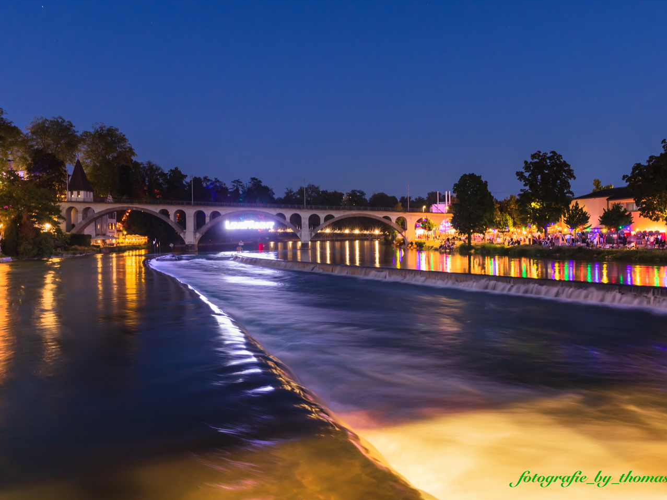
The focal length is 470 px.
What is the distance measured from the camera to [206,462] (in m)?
4.27

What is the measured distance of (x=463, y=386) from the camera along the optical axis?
281 inches

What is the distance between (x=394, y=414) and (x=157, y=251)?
256 feet

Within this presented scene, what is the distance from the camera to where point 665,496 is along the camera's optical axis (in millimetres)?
3813

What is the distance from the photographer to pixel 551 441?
4970mm

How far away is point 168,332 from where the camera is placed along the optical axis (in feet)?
35.1

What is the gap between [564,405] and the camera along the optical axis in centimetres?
611

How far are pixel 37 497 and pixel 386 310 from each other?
12678 mm

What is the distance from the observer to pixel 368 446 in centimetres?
486

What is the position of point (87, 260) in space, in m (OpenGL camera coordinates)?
(-23.86, -0.99, -46.98)

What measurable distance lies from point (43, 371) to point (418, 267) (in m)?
35.1

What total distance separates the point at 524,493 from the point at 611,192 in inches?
3005

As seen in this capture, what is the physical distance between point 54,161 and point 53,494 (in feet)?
289

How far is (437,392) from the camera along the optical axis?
22.3ft

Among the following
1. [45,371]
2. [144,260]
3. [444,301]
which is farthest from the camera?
[144,260]

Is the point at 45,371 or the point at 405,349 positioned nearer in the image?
the point at 45,371

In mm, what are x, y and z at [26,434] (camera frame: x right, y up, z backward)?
(-3112, -1878, -4956)

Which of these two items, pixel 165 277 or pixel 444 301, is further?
pixel 165 277

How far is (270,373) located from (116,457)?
316 cm

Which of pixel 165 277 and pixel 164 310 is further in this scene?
pixel 165 277

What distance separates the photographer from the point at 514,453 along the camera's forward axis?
468cm

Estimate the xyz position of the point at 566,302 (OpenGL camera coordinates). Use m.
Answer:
(8.18, -1.86, -16.31)

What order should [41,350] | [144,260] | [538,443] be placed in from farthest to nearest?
1. [144,260]
2. [41,350]
3. [538,443]
